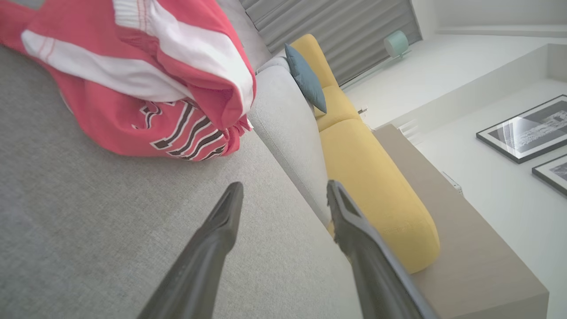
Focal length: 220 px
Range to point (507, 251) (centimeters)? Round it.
75 cm

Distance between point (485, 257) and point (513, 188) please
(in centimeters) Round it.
70 cm

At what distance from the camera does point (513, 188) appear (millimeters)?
1164 mm

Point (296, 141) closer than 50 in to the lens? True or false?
True

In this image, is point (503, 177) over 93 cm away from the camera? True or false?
True

